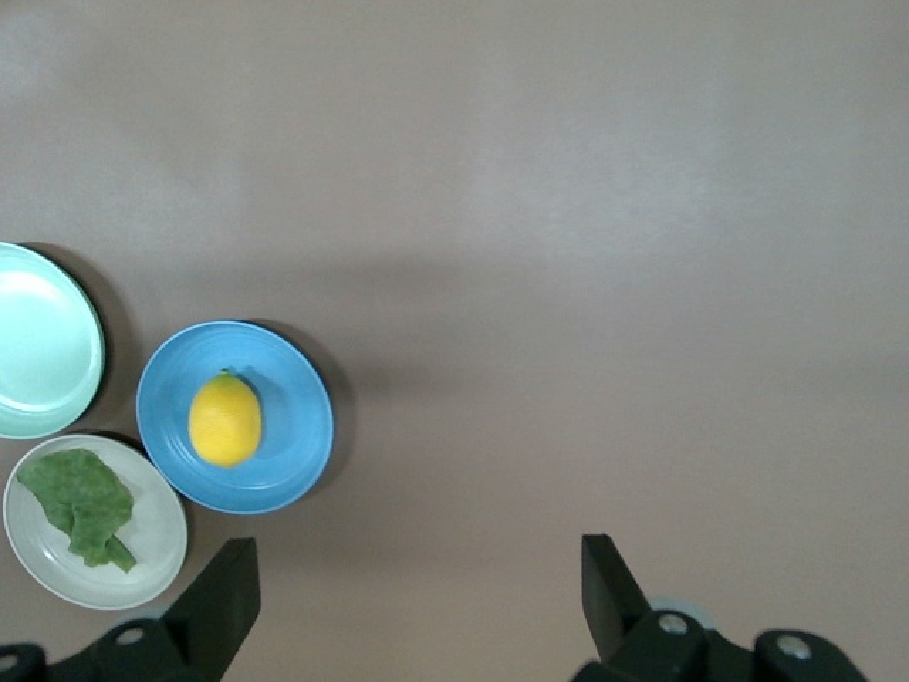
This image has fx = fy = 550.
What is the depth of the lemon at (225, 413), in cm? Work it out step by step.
True size ≈ 8.8 cm
Opposite edges: (225, 371), (225, 466)
Size in the image = 466 - 371 = 95 px
Distance = focal length × true size / size in the image = 550 × 8.8 / 95 = 50.9 cm
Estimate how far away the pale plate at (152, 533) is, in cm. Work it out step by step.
True size ≈ 19.9 cm
Opposite edges: (26, 455), (162, 590)
Size in the image = √((162 - 26)² + (590 - 455)²) = 192 px
Distance = focal length × true size / size in the image = 550 × 19.9 / 192 = 57.0 cm
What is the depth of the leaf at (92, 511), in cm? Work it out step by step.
True size ≈ 14.5 cm
Opposite edges: (51, 454), (131, 564)
Size in the image = √((131 - 51)² + (564 - 454)²) = 136 px
Distance = focal length × true size / size in the image = 550 × 14.5 / 136 = 58.6 cm
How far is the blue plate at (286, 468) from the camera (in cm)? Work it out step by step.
True size ≈ 19.6 cm
Opposite edges: (138, 417), (331, 417)
Size in the image = 331 - 138 = 193 px
Distance = focal length × true size / size in the image = 550 × 19.6 / 193 = 55.9 cm
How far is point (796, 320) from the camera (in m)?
0.504
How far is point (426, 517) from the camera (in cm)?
56.8
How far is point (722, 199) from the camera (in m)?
0.491
